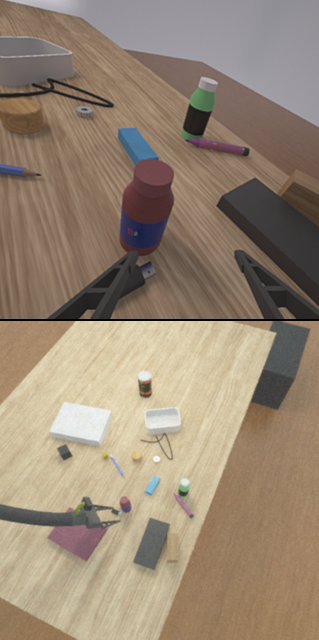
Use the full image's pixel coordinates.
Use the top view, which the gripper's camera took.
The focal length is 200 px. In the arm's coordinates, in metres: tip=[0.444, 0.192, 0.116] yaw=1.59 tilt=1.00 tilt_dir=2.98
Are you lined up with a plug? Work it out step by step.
Plug: at (138, 277)
Going straight down, the gripper lands at: (166, 290)
Offset right in the image ≈ -0.026 m
Offset up in the image ≈ 0.004 m
Image right, in the arm's axes = (cos(yaw), sin(yaw)) = (cos(1.59), sin(1.59)) = (-0.019, 1.000)
Image up, in the arm's axes = (-sin(yaw), cos(yaw)) = (-1.000, -0.019)
Move = offset right * image right + offset up * image up = -0.026 * (-0.019, 1.000) + 0.004 * (-1.000, -0.019) = (-0.004, -0.026) m
Goal = tip + move = (0.444, 0.192) + (-0.004, -0.026) = (0.440, 0.166) m
Length of the move = sqrt((-0.004)^2 + (-0.026)^2) = 0.026 m
Lined up (within 0.02 m)? 0.026 >= 0.02, so no
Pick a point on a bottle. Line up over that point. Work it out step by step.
Bottle: at (146, 207)
Going straight down, the gripper lands at: (166, 290)
Offset right in the image ≈ -0.030 m
Offset up in the image ≈ 0.032 m
Image right, in the arm's axes = (cos(yaw), sin(yaw)) = (cos(1.59), sin(1.59)) = (-0.019, 1.000)
Image up, in the arm's axes = (-sin(yaw), cos(yaw)) = (-1.000, -0.019)
Move = offset right * image right + offset up * image up = -0.030 * (-0.019, 1.000) + 0.032 * (-1.000, -0.019) = (-0.031, -0.031) m
Goal = tip + move = (0.444, 0.192) + (-0.031, -0.031) = (0.413, 0.161) m
Length of the move = sqrt((-0.031)^2 + (-0.031)^2) = 0.044 m
Lined up to begin with (within 0.02 m)? 0.044 >= 0.02, so no
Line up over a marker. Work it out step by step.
Marker: at (219, 146)
Going straight down, the gripper lands at: (166, 290)
Offset right in the image ≈ 0.083 m
Offset up in the image ≈ 0.248 m
Image right, in the arm's axes = (cos(yaw), sin(yaw)) = (cos(1.59), sin(1.59)) = (-0.019, 1.000)
Image up, in the arm's axes = (-sin(yaw), cos(yaw)) = (-1.000, -0.019)
Move = offset right * image right + offset up * image up = 0.083 * (-0.019, 1.000) + 0.248 * (-1.000, -0.019) = (-0.250, 0.078) m
Goal = tip + move = (0.444, 0.192) + (-0.250, 0.078) = (0.194, 0.270) m
Length of the move = sqrt((-0.250)^2 + 0.078^2) = 0.262 m
Lined up to begin with (within 0.02 m)? 0.262 >= 0.02, so no
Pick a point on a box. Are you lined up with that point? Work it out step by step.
Box: at (307, 256)
Going straight down, the gripper lands at: (166, 290)
Offset right in the image ≈ 0.152 m
Offset up in the image ≈ 0.039 m
Image right, in the arm's axes = (cos(yaw), sin(yaw)) = (cos(1.59), sin(1.59)) = (-0.019, 1.000)
Image up, in the arm's axes = (-sin(yaw), cos(yaw)) = (-1.000, -0.019)
Move = offset right * image right + offset up * image up = 0.152 * (-0.019, 1.000) + 0.039 * (-1.000, -0.019) = (-0.042, 0.151) m
Goal = tip + move = (0.444, 0.192) + (-0.042, 0.151) = (0.402, 0.343) m
Length of the move = sqrt((-0.042)^2 + 0.151^2) = 0.157 m
Lined up (within 0.02 m)? 0.157 >= 0.02, so no
